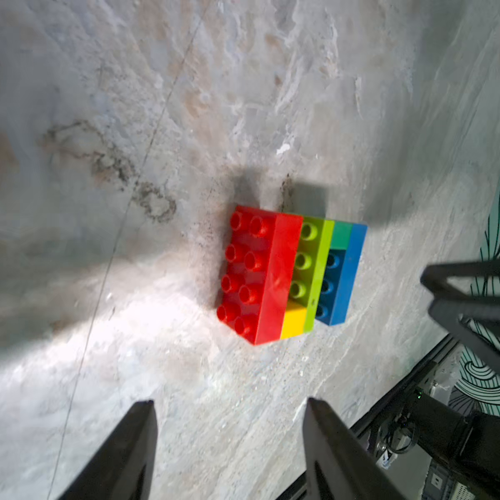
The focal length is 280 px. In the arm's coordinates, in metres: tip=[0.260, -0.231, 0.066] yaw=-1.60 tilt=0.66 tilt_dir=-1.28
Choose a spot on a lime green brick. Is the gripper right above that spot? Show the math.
Lime green brick: at (318, 228)
Where the gripper would land: (158, 334)
Error right in the picture ≈ 0.083 m
Error up in the picture ≈ 0.045 m
Picture right, in the arm's axes = (cos(yaw), sin(yaw)) = (cos(-1.60), sin(-1.60)) = (-0.029, -1.000)
Picture up, in the arm's axes = (-sin(yaw), cos(yaw)) = (1.000, -0.029)
Move = error right · picture right + error up · picture up = 0.083 · (-0.029, -1.000) + 0.045 · (1.000, -0.029) = (0.043, -0.084) m
Target = tip + move = (0.260, -0.231) + (0.043, -0.084) = (0.303, -0.315) m
Distance to move = √(0.043² + (-0.084)²) = 0.094 m
Lined up (within 0.02 m)? 0.094 ≥ 0.02, so no
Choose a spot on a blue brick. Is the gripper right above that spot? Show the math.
Blue brick: at (343, 259)
Where the gripper would land: (158, 334)
Error right in the picture ≈ 0.108 m
Error up in the picture ≈ 0.024 m
Picture right, in the arm's axes = (cos(yaw), sin(yaw)) = (cos(-1.60), sin(-1.60)) = (-0.029, -1.000)
Picture up, in the arm's axes = (-sin(yaw), cos(yaw)) = (1.000, -0.029)
Move = error right · picture right + error up · picture up = 0.108 · (-0.029, -1.000) + 0.024 · (1.000, -0.029) = (0.021, -0.109) m
Target = tip + move = (0.260, -0.231) + (0.021, -0.109) = (0.281, -0.340) m
Distance to move = √(0.021² + (-0.109)²) = 0.111 m
Lined up (within 0.02 m)? 0.111 ≥ 0.02, so no
